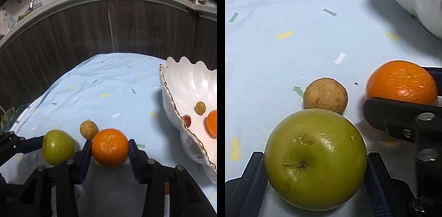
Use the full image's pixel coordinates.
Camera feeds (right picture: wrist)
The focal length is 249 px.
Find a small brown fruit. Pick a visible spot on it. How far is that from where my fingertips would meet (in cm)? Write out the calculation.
Where the fingertips would meet: at (314, 159), depth ≈ 13.1 cm
Small brown fruit: at (325, 95), depth ≈ 15.1 cm
Ahead = object depth − fingertip depth = 15.1 − 13.1 = 2.0 cm
Right of the fingertips ≈ 0.6 cm
Down from the fingertips ≈ -3.4 cm
Straight-line distance = √(ahead² + right² + down²) = √(2.0² + 0.6² + (-3.4)²) = 4.0 cm
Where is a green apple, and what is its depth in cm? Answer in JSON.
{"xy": [315, 160], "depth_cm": 9.7}
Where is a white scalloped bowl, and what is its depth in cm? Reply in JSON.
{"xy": [440, 9], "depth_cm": 16.8}
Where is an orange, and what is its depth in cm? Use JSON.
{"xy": [401, 82], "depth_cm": 13.6}
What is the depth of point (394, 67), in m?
0.14
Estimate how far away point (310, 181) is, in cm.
9.6
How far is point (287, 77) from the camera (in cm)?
18.4
